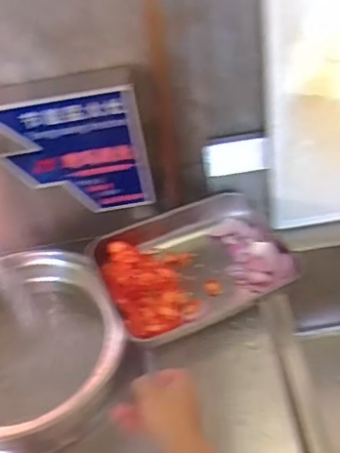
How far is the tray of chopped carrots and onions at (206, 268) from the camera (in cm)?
76.9
